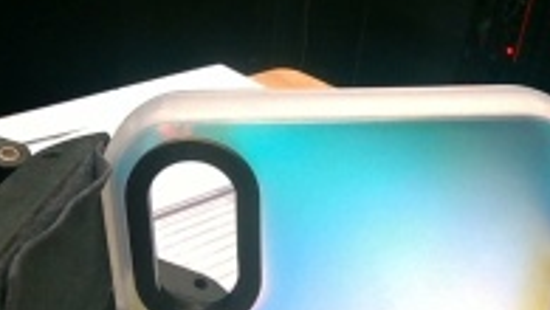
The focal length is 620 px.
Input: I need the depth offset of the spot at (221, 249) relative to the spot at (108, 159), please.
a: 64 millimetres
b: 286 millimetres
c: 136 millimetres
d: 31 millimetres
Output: b
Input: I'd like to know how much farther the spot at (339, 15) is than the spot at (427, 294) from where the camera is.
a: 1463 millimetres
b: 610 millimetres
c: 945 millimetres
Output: a
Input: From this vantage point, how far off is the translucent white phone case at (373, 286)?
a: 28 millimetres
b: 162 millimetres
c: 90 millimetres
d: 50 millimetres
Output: c
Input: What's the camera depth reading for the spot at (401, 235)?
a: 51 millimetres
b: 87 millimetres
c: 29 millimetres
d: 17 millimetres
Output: b
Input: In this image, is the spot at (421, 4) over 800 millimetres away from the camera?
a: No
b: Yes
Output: b
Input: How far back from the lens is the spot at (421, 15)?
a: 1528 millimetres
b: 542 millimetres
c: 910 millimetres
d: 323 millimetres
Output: a
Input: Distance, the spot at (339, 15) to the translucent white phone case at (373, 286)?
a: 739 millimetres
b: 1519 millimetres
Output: b
